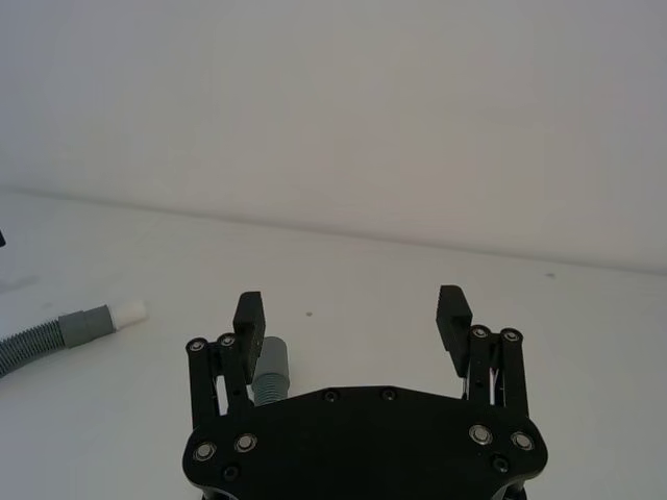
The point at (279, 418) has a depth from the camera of 10.9 cm.
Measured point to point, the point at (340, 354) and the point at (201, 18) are 34.4 cm apart.
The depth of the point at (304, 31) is 37.8 cm.
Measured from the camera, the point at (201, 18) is 39.5 cm away.
